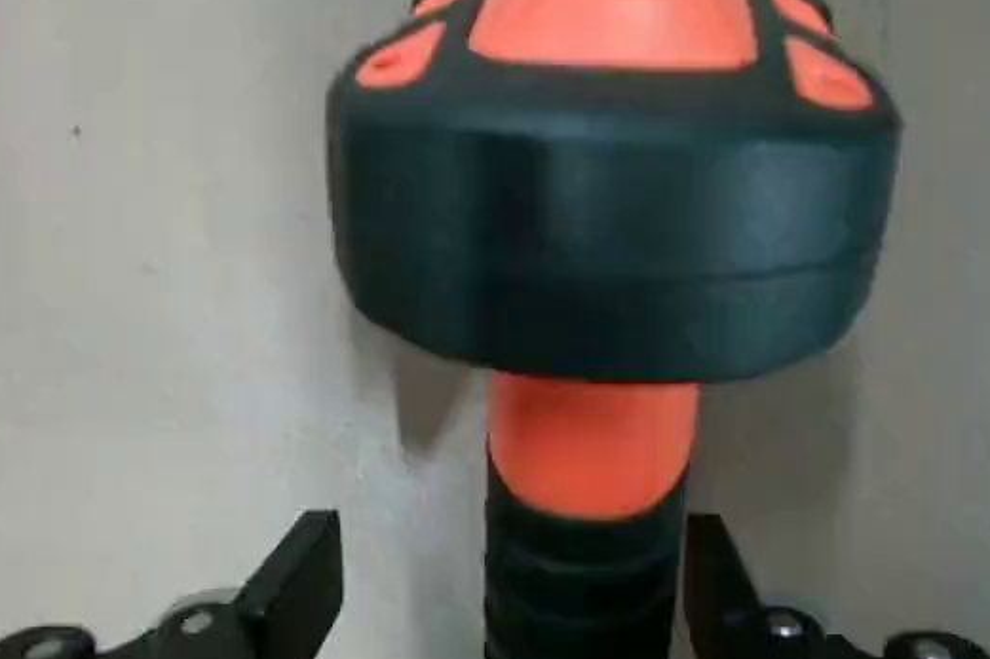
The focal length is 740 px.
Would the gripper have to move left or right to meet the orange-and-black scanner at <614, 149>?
Right.
